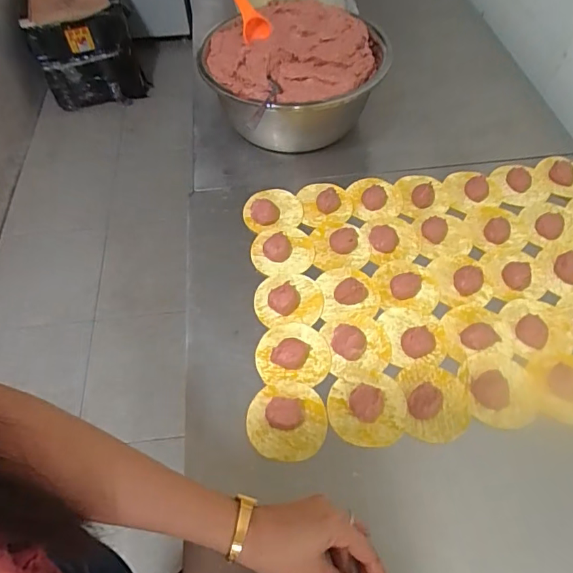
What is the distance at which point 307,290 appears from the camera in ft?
1.938

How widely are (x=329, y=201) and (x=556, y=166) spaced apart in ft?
1.109

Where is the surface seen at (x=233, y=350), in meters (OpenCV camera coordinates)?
(-0.063, 0.074, 0.554)

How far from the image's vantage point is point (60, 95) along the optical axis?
192.6cm

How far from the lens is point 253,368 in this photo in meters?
0.538

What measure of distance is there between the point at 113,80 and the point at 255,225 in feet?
5.183

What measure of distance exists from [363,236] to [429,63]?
0.437m

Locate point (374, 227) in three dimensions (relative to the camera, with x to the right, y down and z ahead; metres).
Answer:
(0.116, -0.080, 0.625)

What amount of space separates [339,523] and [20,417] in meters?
0.261

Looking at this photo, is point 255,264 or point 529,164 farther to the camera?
point 529,164

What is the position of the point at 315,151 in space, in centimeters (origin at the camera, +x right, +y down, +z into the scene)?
(4.4, -21.2, 72.4)

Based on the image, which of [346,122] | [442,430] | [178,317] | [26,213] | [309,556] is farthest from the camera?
[26,213]

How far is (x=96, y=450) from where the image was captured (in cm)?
34.9

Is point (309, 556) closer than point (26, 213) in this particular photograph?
Yes

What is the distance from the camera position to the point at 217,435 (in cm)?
49.0

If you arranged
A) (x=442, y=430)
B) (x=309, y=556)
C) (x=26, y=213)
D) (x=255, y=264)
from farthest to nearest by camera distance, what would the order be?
(x=26, y=213)
(x=255, y=264)
(x=442, y=430)
(x=309, y=556)

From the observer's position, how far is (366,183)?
0.669m

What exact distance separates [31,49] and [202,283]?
175.9 cm

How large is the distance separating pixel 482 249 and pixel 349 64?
0.323m

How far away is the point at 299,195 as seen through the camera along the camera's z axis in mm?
668

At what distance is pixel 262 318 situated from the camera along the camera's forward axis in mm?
570

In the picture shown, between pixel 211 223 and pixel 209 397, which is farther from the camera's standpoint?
pixel 211 223

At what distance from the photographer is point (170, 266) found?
5.089ft
